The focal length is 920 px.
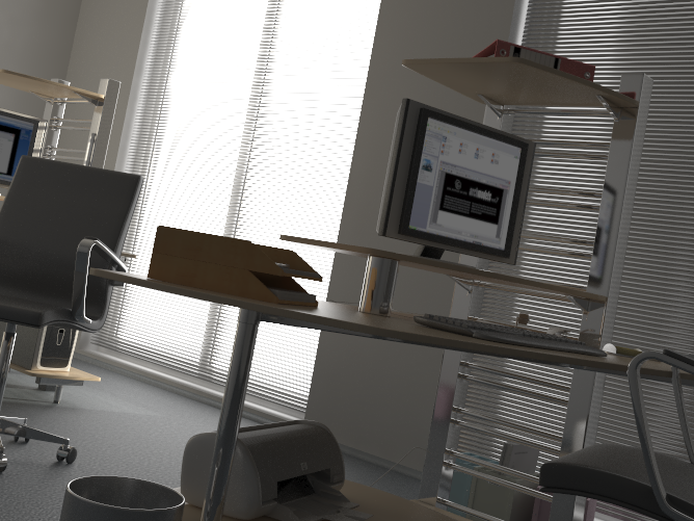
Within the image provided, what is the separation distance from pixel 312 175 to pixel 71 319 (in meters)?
2.15

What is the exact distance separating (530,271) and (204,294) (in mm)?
2391

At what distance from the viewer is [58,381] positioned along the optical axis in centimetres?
427

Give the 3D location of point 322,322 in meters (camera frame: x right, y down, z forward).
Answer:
(-0.04, 0.11, 1.70)

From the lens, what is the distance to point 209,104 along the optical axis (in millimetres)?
5668

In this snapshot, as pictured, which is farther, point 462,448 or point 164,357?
point 164,357

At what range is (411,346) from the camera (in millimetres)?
4202

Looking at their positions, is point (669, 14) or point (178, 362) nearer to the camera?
point (669, 14)

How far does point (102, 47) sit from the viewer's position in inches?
244

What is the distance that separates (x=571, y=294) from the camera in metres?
2.60

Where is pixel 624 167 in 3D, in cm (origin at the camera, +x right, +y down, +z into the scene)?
(83, -27, 272)

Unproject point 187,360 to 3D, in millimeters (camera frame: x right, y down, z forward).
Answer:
(-933, 582, 5445)

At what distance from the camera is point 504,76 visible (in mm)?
2628

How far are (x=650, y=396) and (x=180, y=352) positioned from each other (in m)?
2.80

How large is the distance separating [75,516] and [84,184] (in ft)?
6.90

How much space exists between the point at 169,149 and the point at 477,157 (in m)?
3.41

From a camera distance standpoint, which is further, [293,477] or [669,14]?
[669,14]

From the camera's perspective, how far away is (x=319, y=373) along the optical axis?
4543 mm

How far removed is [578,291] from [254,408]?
103 inches

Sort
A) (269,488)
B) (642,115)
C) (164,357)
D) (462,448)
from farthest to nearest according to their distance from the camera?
(164,357), (462,448), (642,115), (269,488)

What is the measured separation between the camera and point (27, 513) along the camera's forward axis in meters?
2.64

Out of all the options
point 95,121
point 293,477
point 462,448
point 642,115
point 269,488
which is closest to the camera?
point 269,488

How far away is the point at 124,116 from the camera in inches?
233
